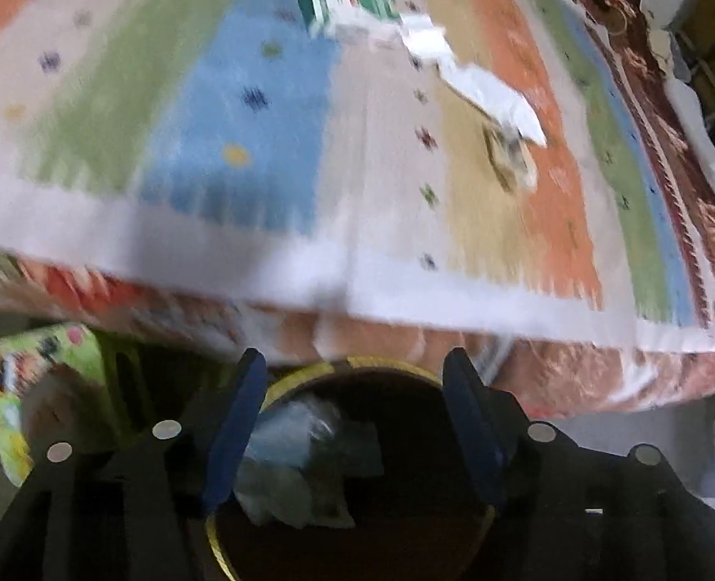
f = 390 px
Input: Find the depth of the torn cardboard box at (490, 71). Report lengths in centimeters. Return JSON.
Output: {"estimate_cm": null}
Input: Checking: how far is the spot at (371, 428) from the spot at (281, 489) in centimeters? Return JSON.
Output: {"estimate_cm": 13.1}
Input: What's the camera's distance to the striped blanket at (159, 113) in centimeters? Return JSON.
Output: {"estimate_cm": 22.4}
